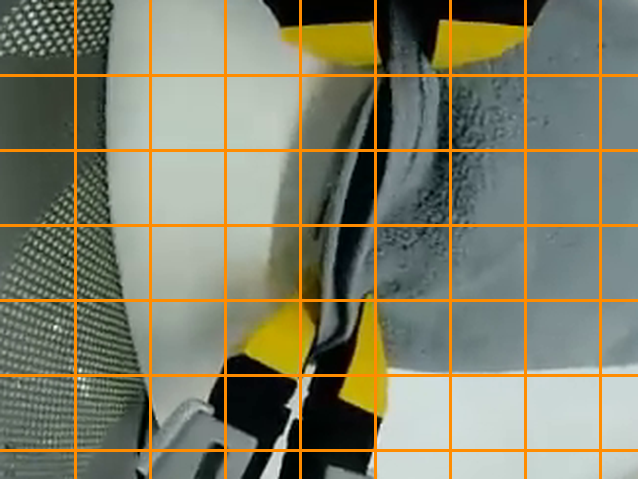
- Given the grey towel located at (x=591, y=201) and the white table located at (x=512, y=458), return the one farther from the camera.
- It's the white table.
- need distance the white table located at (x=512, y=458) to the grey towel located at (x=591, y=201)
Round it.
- About 26 centimeters apart.
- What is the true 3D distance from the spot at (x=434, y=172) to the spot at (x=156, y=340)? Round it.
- Best guess: 14 centimeters.
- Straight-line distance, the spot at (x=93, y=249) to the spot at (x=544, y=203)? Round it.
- They're about 18 centimeters apart.
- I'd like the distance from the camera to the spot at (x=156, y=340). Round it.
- It's 18 centimeters away.
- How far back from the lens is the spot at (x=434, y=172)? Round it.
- I'd estimate 13 centimeters.
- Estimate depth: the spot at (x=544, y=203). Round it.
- The camera is 14 centimeters from the spot at (x=544, y=203).
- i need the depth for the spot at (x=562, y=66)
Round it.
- Estimated at 11 centimeters.
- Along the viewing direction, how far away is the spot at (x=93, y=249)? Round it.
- Roughly 15 centimeters.
